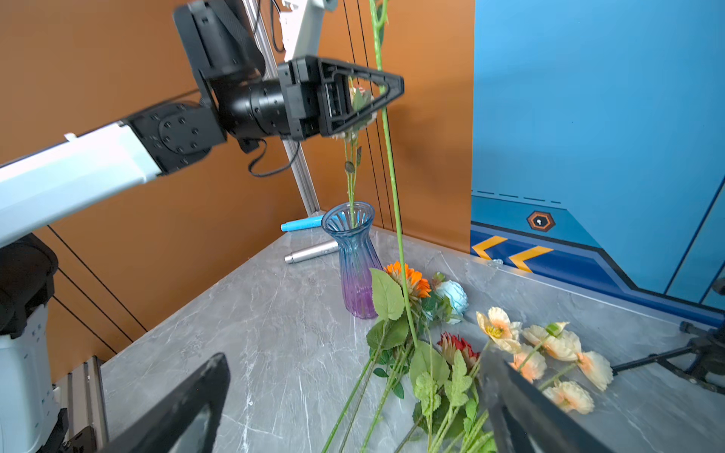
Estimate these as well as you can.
Query: Would moving the gripper 600 mm in its pointing direction leave it still before the planted pink stem located at column 350, row 188?
Result: Nope.
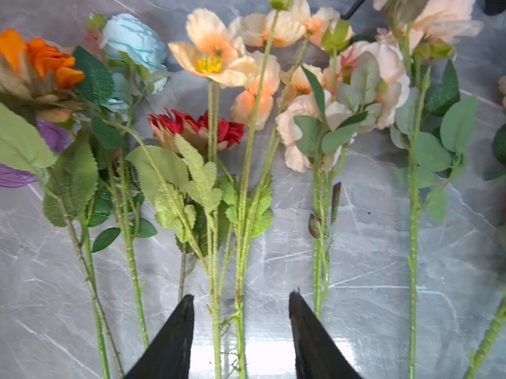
Query: Would moving the gripper 100 mm in its pointing direction leave it still before the peach flowers located at column 213, row 56?
Result: Yep.
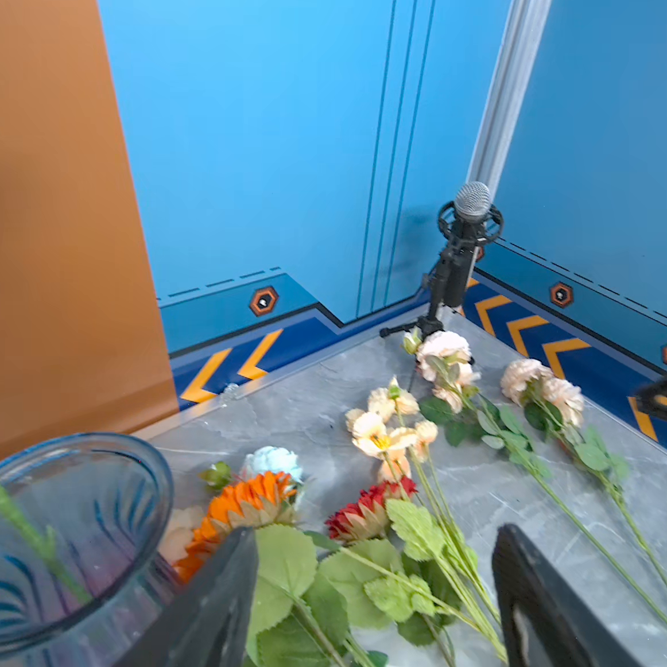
Query: Would moving the gripper 50 mm in its pointing direction leave it still before the vase located at column 124, row 501?
Result: Yep.
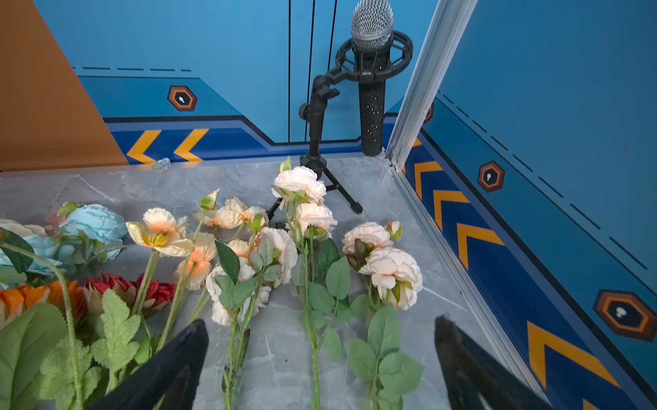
Query: Would moving the gripper 83 mm in its pointing direction leave it still before the pink flowers located at column 388, row 268?
Result: Yep.
